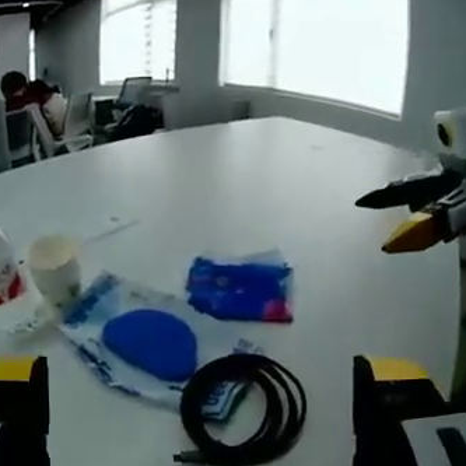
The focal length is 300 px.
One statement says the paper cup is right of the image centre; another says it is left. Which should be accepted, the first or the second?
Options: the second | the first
the second
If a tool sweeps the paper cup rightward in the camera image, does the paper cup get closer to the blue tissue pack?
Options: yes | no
yes
